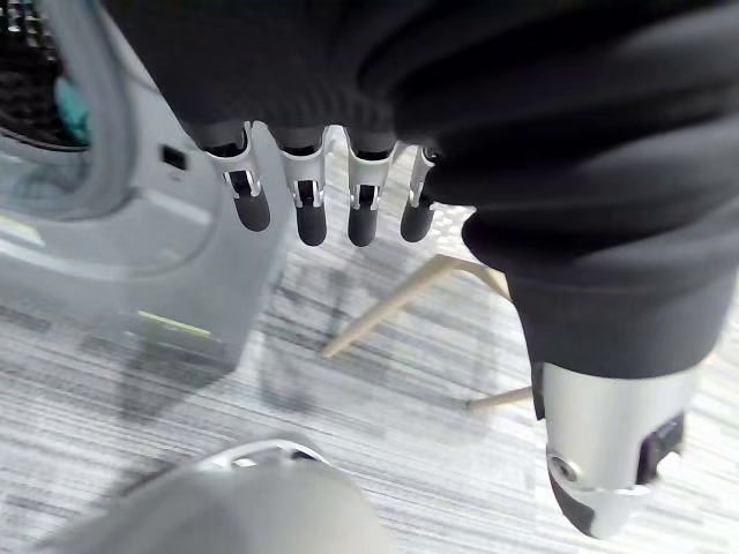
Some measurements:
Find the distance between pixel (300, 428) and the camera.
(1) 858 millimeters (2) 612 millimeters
2

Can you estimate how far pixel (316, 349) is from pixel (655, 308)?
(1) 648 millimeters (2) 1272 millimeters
1

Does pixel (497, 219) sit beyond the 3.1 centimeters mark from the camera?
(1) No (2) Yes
2

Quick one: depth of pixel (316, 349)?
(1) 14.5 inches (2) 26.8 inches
2

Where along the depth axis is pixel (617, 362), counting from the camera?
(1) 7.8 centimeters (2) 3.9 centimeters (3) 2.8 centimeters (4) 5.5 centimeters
1

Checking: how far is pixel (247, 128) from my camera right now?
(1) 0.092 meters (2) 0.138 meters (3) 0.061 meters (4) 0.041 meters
1

